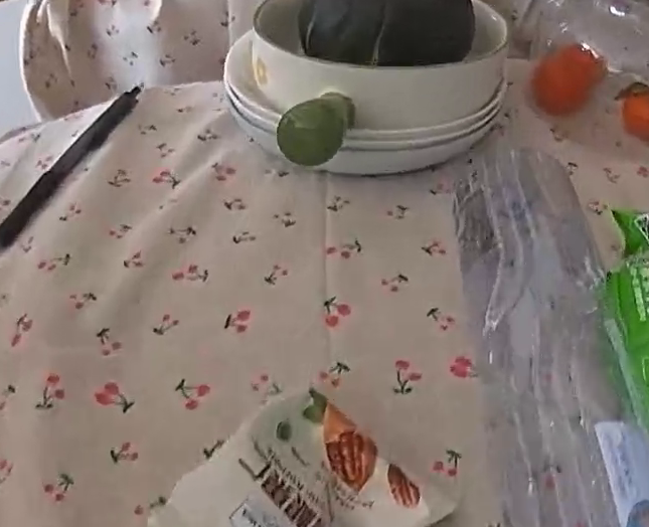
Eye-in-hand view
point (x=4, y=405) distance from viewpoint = 243mm.
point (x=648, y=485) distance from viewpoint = 163mm.
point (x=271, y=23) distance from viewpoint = 349mm.
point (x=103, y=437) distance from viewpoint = 232mm.
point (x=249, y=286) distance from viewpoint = 291mm.
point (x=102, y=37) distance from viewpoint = 464mm.
